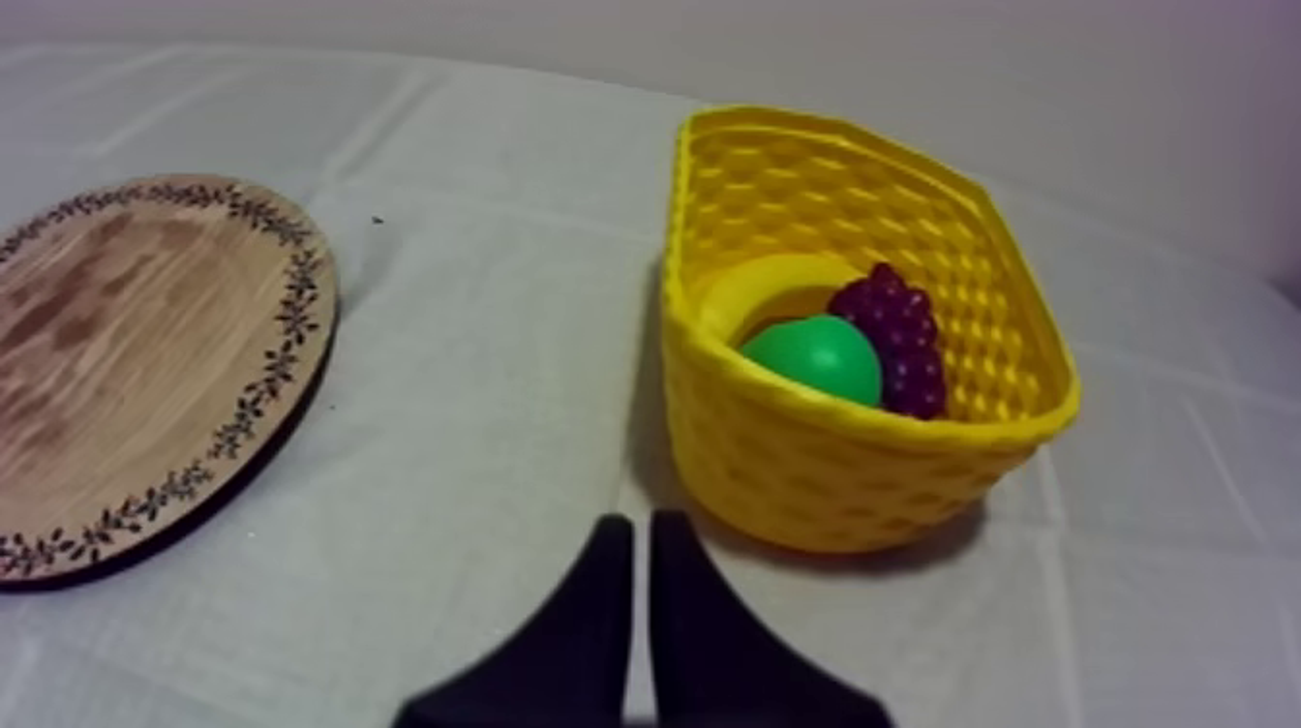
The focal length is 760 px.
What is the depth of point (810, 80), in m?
0.595
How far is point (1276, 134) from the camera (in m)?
0.553
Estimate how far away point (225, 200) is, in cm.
40.5
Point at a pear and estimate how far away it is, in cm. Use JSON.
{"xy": [812, 359], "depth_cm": 32.5}
